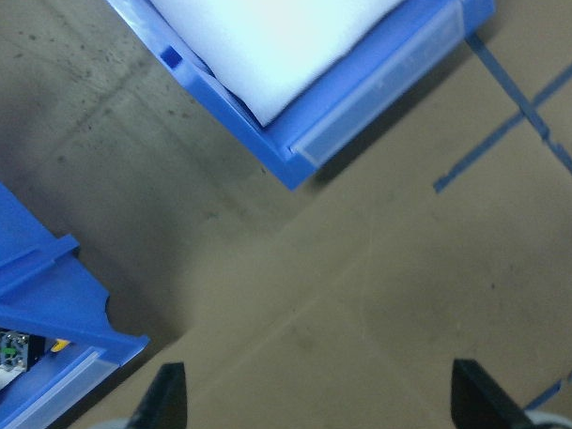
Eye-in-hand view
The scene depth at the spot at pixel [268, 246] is 39.8 cm.
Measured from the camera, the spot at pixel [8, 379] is 39.0 cm away.
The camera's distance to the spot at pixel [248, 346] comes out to 41.6 cm.
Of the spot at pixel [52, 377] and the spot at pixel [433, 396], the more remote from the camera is the spot at pixel [433, 396].
